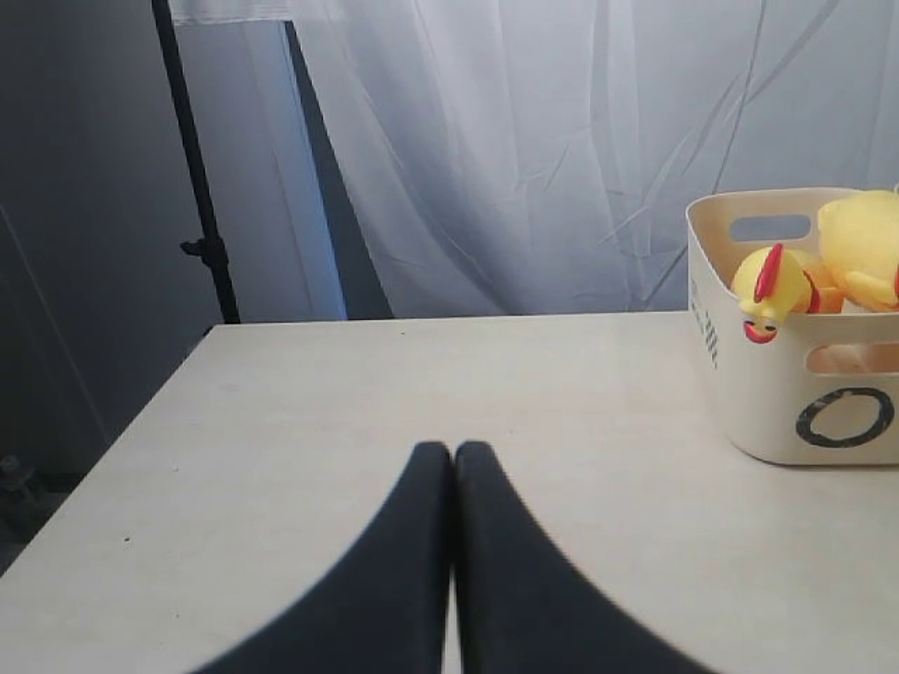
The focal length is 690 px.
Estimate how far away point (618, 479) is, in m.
0.559
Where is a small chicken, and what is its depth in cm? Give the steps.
Position in the image: (860, 223)
Endpoints: (858, 193), (858, 304)
Size in pixels = 304 - 193 = 111 px
Physical size ≈ 8.6 cm
Depth = focal length × physical size / size in pixels = 690 × 8.6 / 111 = 53.5 cm
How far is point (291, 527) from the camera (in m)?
0.551
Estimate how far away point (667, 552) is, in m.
0.491
